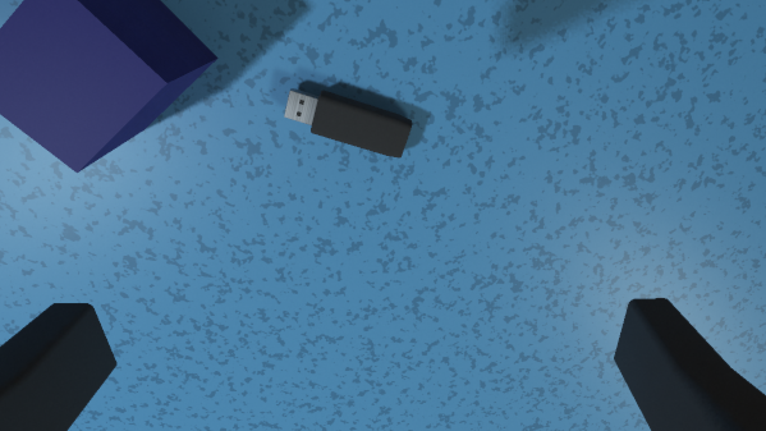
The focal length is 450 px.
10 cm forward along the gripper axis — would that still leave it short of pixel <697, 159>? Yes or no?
yes
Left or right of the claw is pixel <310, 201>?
left
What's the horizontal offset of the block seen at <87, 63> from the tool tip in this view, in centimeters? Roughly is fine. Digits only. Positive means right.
-9
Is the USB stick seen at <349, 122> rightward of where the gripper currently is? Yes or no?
no
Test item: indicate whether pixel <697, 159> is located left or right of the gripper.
right
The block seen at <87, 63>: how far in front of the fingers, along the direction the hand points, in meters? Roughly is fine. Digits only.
0.07
